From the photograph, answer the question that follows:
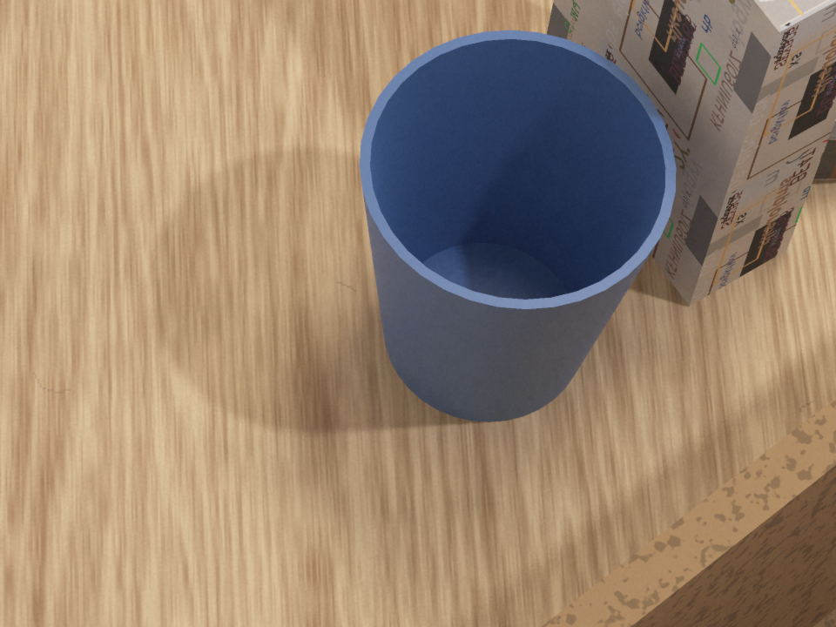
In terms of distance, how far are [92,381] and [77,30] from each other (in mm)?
125

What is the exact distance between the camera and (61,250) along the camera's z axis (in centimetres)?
102.7

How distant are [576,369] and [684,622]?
0.169 m

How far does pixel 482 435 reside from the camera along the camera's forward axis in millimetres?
1010

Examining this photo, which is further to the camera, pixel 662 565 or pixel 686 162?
pixel 686 162

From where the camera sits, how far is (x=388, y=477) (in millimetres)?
1001

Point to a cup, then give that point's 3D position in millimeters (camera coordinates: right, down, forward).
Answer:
(508, 214), at (28, -30, 1021)

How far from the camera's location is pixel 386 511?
3.268ft

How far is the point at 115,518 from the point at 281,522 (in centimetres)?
5.0

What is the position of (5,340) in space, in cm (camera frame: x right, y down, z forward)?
(-12.6, 0.8, 101.2)

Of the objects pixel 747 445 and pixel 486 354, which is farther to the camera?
pixel 747 445

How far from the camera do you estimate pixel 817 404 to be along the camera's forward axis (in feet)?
3.355

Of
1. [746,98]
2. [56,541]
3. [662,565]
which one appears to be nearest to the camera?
[662,565]

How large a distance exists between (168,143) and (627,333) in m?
0.157

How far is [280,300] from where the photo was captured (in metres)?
1.025

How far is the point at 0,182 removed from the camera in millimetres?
1036

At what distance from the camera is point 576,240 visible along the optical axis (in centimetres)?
101.1

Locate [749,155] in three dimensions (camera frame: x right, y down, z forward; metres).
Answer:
(0.095, -0.045, 0.953)
